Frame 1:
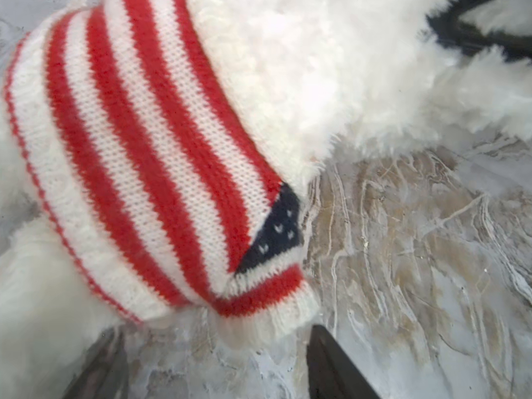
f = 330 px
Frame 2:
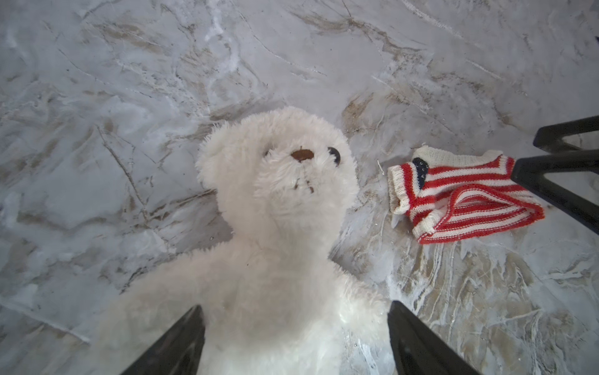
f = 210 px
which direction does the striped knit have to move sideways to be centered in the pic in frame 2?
left
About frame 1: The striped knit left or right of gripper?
left
